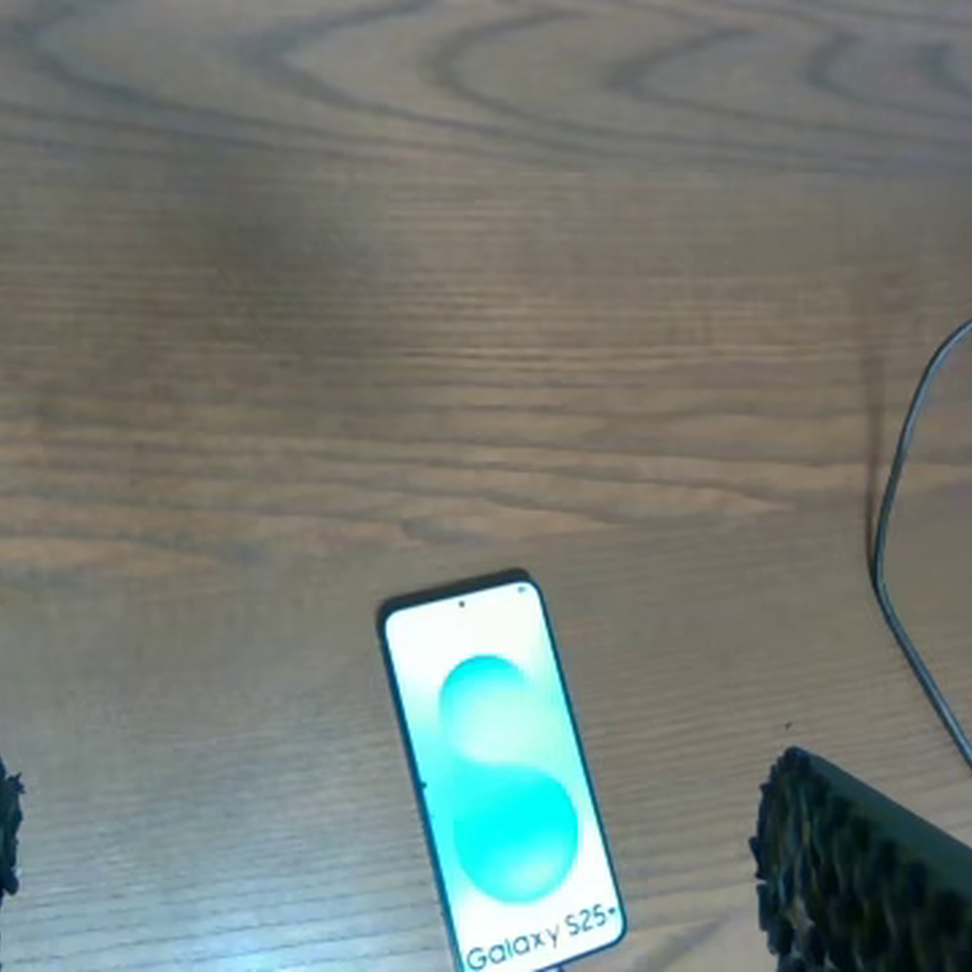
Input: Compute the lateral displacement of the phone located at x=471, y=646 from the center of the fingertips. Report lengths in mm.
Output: Right: 33 mm.
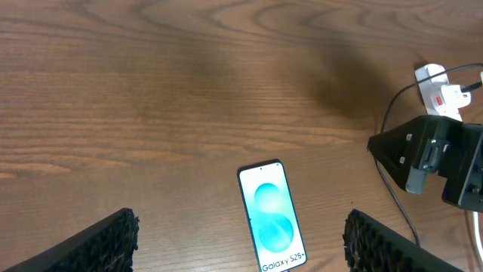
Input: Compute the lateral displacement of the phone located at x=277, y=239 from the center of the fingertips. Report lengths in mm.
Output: Right: 51 mm.
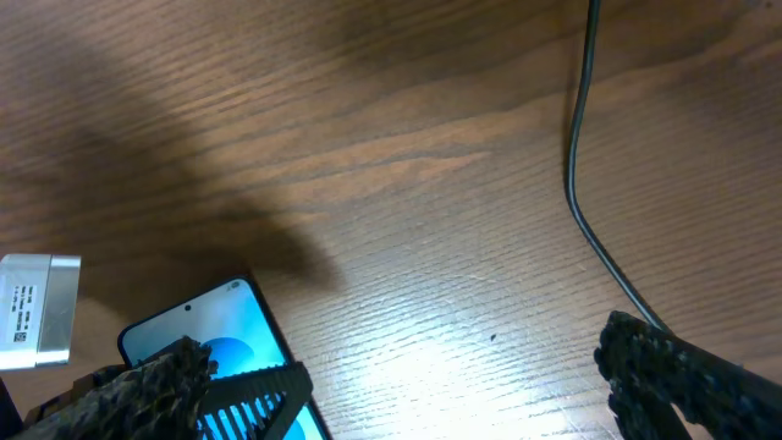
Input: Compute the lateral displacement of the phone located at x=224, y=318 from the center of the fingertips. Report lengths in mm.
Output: Left: 98 mm.
